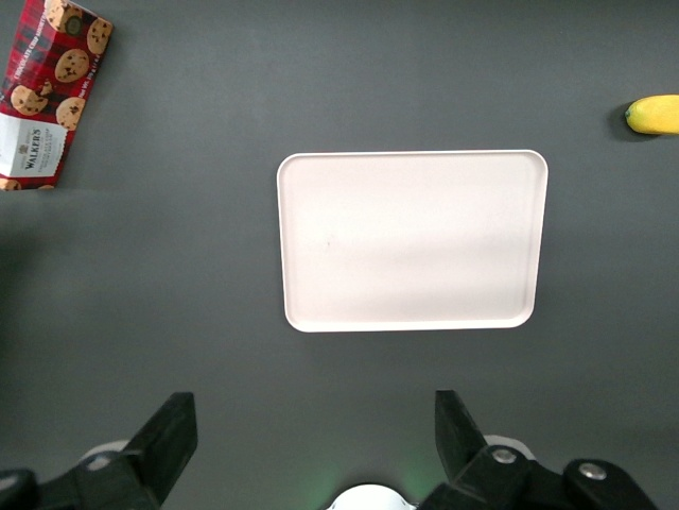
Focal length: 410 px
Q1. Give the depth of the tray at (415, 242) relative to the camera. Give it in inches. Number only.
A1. 23.0

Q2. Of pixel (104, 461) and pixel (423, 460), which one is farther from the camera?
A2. pixel (423, 460)

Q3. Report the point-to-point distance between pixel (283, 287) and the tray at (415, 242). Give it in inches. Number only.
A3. 7.8

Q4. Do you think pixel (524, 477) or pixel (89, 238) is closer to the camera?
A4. pixel (524, 477)

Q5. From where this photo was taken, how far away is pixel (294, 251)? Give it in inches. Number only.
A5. 23.1

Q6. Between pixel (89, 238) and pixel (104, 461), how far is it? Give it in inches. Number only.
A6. 22.5

